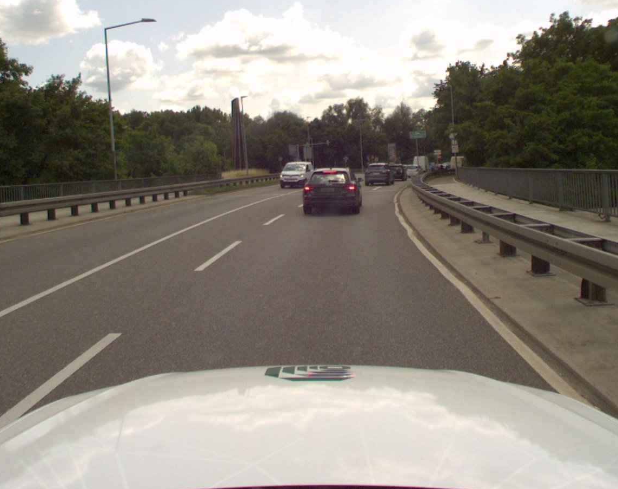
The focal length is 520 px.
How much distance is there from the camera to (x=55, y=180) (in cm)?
2442

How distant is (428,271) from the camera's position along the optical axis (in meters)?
7.55

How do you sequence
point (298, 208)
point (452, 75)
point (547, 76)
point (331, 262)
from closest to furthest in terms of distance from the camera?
point (331, 262), point (298, 208), point (547, 76), point (452, 75)

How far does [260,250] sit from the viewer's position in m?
9.64

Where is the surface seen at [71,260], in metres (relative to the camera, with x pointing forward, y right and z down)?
(9.08, -4.10, 0.24)

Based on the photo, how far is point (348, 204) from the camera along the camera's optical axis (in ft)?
51.3

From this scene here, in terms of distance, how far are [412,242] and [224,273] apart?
4.11 meters

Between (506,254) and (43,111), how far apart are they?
24817mm

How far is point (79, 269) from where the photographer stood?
26.1 ft

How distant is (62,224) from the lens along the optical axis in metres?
14.5

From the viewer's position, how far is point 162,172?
116ft

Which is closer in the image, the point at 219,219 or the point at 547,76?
the point at 219,219

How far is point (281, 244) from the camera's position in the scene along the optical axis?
34.1ft

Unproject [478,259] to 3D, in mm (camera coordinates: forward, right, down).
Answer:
(7796, 2452, 188)

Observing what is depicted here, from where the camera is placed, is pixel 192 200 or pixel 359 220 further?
pixel 192 200

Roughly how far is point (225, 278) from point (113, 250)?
3.79 meters

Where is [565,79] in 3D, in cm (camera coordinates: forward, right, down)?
(4137, 2069, -1314)

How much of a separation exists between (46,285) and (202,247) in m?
3.39

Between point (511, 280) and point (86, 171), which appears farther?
point (86, 171)

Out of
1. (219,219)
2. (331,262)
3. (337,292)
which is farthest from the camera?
(219,219)

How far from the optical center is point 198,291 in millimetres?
6661

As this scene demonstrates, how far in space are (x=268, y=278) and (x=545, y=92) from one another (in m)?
41.0

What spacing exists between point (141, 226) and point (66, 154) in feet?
41.7
